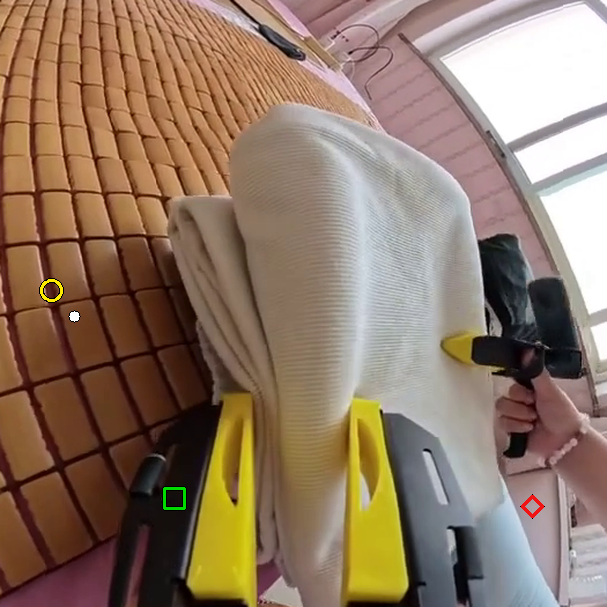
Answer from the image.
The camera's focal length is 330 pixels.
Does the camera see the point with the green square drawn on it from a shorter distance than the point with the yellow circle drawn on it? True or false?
true
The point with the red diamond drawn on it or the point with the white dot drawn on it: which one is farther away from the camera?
the point with the red diamond drawn on it
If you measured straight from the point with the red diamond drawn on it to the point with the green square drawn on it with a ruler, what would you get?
154.6 cm
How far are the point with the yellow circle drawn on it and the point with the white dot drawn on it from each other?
2.0 cm
